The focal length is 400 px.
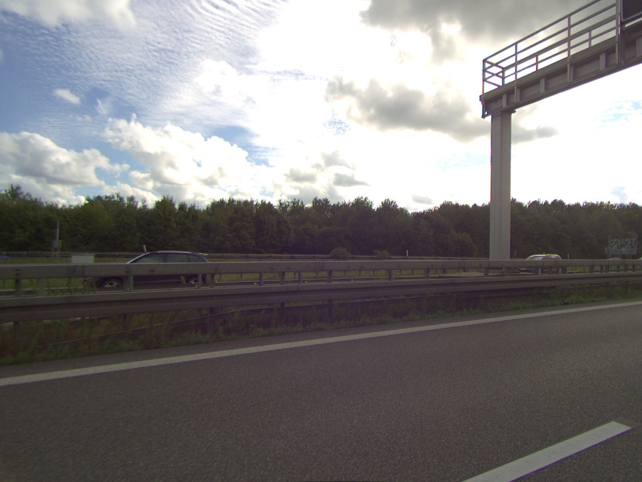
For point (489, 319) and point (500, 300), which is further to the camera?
point (500, 300)

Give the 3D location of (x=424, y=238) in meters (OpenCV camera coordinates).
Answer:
(17.14, -0.37, 64.44)

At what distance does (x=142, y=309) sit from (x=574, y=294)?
11277 millimetres

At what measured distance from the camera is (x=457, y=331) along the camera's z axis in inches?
265

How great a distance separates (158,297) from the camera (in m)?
6.32

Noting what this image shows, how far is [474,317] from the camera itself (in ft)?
26.7

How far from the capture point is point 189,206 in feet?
174

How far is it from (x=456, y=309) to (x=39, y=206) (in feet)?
180

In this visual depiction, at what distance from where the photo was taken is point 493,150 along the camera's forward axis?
1163 centimetres

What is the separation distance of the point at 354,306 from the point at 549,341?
392 centimetres

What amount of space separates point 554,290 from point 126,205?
49.8 meters

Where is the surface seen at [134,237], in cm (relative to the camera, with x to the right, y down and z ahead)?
(-2179, -39, 4764)

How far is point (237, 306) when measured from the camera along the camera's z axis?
7729mm

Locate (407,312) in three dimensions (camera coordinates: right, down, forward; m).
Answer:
(1.86, 1.48, 8.37)

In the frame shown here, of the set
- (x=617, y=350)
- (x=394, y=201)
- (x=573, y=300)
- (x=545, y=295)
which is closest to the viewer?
(x=617, y=350)

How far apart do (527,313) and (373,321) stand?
12.0 feet

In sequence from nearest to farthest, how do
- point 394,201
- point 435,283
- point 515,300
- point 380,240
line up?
point 435,283 < point 515,300 < point 380,240 < point 394,201

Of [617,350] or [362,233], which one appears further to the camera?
[362,233]

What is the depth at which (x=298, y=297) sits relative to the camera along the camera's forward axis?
7393 millimetres

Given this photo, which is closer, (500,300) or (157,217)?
(500,300)

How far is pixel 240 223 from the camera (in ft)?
170

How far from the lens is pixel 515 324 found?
24.0ft

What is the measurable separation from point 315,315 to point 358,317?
96cm
